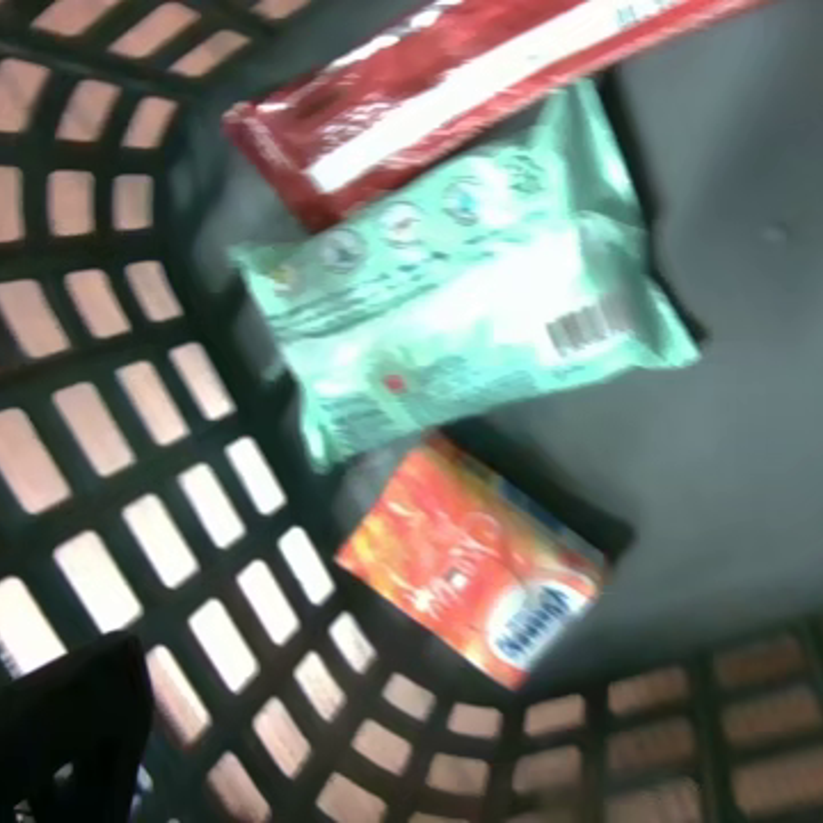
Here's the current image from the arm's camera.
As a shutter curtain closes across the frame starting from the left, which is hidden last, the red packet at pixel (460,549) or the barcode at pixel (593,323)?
the barcode
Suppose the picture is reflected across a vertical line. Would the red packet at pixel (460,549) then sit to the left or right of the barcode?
right
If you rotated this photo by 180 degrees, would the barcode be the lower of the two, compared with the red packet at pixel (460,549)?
yes
